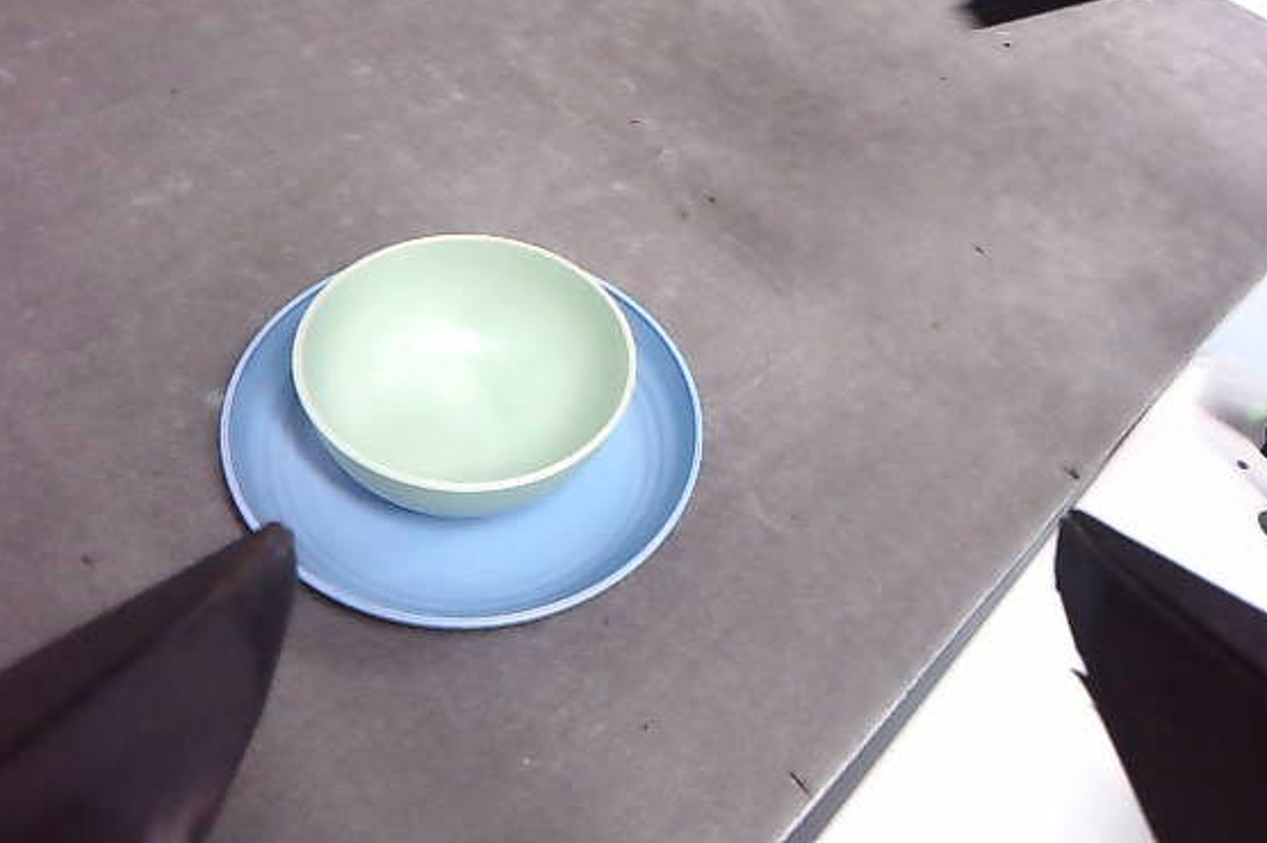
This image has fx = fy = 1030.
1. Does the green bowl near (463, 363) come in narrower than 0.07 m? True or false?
False.
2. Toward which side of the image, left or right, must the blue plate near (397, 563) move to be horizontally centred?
Right.
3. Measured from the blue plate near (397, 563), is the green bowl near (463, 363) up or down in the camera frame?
Up.
